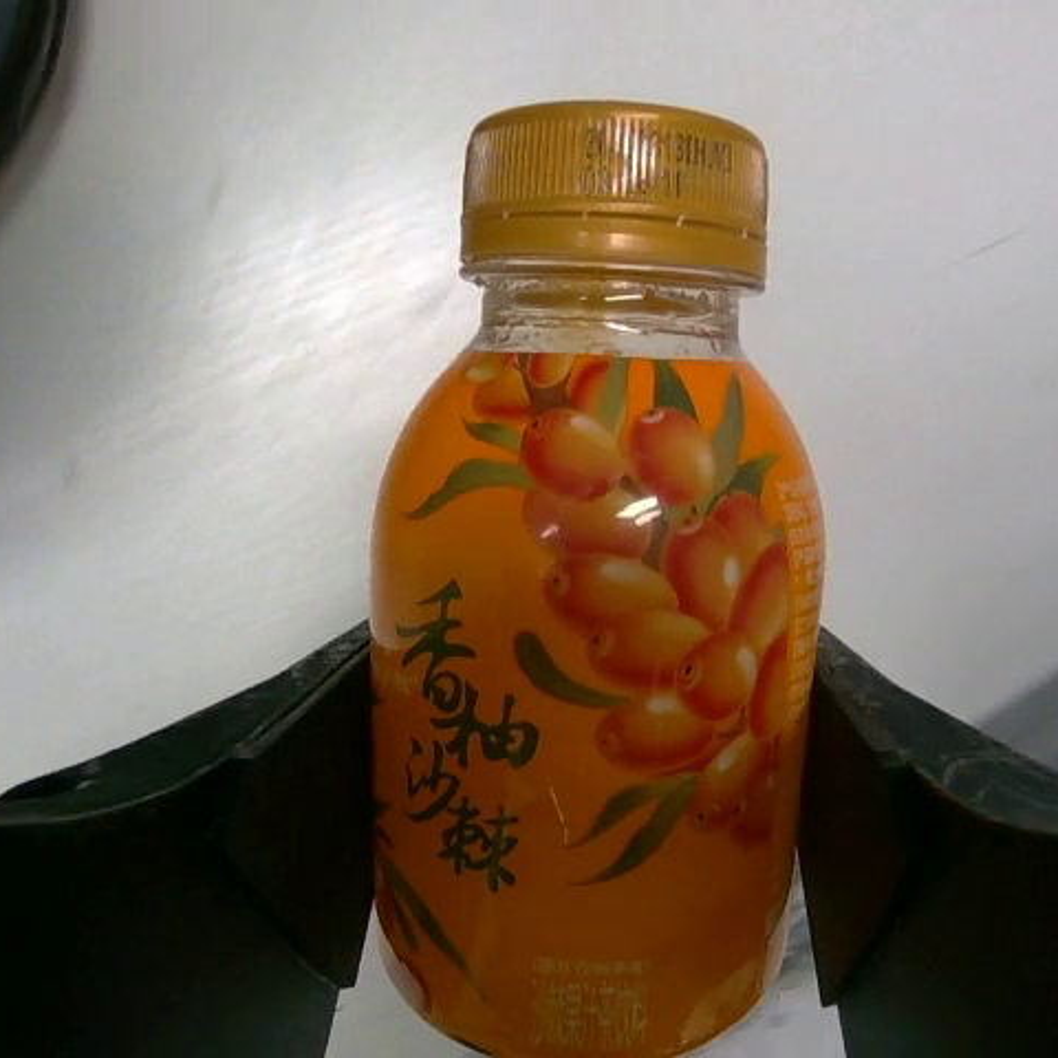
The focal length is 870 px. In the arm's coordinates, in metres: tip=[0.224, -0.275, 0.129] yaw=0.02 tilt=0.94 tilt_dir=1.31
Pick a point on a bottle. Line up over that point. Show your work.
Bottle: at (600, 527)
Spot straight below the gripper: (593, 634)
Offset right in the picture ~ -0.017 m
Offset up in the picture ~ 0.017 m
Picture right, in the arm's axes = (cos(yaw), sin(yaw)) = (cos(0.02), sin(0.02)) = (1.000, 0.020)
Picture up, in the arm's axes = (-sin(yaw), cos(yaw)) = (-0.020, 1.000)
Move = offset right * picture right + offset up * picture up = -0.017 * (1.000, 0.020) + 0.017 * (-0.020, 1.000) = (-0.017, 0.017) m
Goal = tip + move = (0.224, -0.275) + (-0.017, 0.017) = (0.207, -0.258) m
Distance to move = sqrt((-0.017)**2 + 0.017**2) = 0.024 m
Already lined up (within 0.02 m)? 0.024 >= 0.02, so no
